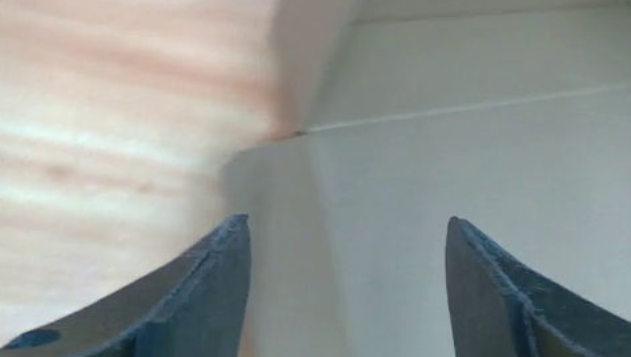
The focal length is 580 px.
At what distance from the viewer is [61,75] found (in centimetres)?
27.5

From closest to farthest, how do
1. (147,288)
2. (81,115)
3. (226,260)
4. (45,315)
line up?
(147,288) < (226,260) < (45,315) < (81,115)

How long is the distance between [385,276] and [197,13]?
0.537ft

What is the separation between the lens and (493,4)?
324 mm

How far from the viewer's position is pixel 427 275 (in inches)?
11.48

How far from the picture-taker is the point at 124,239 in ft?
0.869

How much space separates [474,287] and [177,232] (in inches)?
6.98

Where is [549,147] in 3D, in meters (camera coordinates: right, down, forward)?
(0.135, -0.018, 0.325)

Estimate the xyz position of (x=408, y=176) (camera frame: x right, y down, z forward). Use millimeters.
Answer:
(49, -1, 301)

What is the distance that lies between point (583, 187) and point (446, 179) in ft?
0.285

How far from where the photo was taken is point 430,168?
12.01 inches

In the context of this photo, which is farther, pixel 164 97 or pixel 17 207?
pixel 164 97

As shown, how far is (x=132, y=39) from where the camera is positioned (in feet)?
0.938

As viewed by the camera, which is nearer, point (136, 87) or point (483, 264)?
point (483, 264)

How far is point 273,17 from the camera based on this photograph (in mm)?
296

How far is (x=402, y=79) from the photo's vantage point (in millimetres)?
314

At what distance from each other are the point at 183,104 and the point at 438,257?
0.150 meters

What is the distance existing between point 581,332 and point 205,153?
224 mm

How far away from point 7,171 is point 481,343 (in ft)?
0.742

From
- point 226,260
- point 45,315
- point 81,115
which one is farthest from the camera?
point 81,115

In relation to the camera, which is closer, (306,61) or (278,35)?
(306,61)

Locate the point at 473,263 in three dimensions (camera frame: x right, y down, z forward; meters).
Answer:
(0.034, 0.018, 0.122)

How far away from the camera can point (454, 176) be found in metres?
0.307
